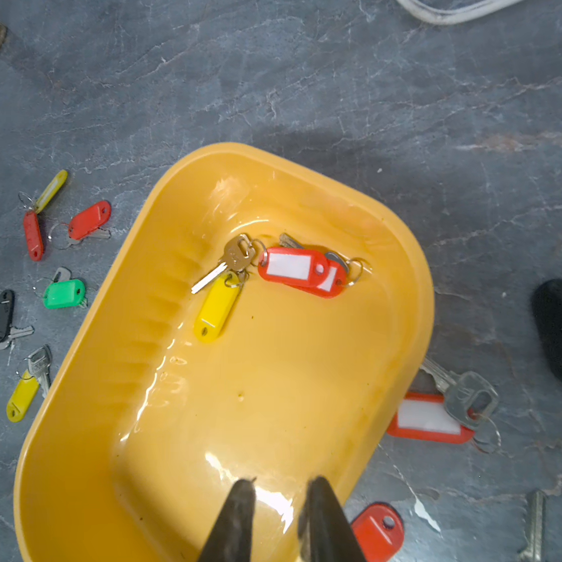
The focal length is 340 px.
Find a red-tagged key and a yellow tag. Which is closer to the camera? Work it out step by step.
Red-tagged key: at (91, 218), depth ≈ 30.4 cm
Yellow tag: at (225, 290), depth ≈ 23.3 cm
Depths: 23.3 < 30.4
Answer: yellow tag
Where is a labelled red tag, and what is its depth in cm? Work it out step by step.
Pixel: (31, 223)
Edges: (27, 211), (38, 260)
Apparent size = √((38 - 27)² + (260 - 211)²) = 50 px
Actual size ≈ 4.8 cm
Distance = focal length × actual size / apparent size = 340 × 4.8 / 50 = 32.6 cm
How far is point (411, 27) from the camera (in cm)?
22.1
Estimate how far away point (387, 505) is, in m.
0.182
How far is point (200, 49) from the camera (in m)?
0.291
